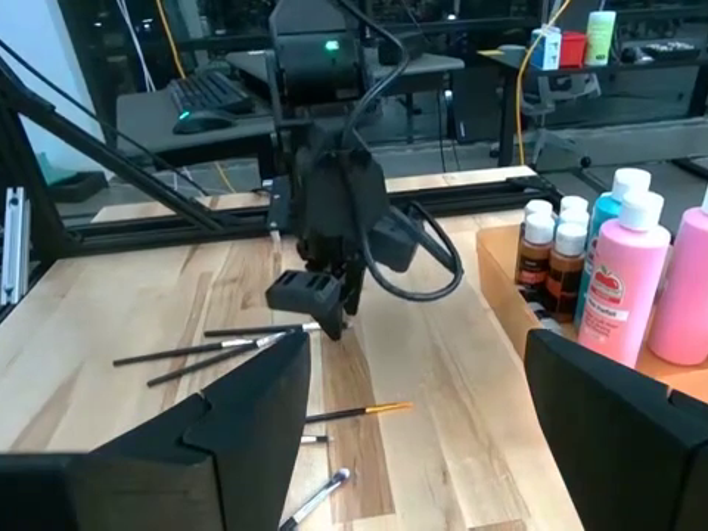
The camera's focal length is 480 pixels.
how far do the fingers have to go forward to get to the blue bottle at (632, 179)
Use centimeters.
About 29.3cm
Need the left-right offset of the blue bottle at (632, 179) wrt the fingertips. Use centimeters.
19.3cm right
